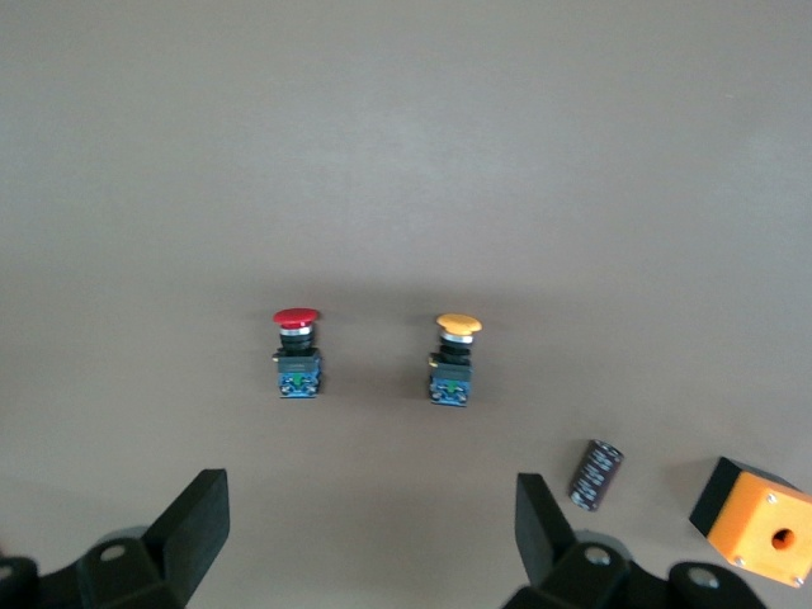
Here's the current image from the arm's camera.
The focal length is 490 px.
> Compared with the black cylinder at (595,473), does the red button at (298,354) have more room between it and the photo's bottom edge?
yes
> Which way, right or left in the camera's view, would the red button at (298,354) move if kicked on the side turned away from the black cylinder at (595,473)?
right
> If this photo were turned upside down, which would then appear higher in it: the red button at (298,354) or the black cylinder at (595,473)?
the black cylinder
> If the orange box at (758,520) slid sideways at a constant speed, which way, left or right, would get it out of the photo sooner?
right
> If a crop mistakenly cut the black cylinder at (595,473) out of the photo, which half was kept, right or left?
left
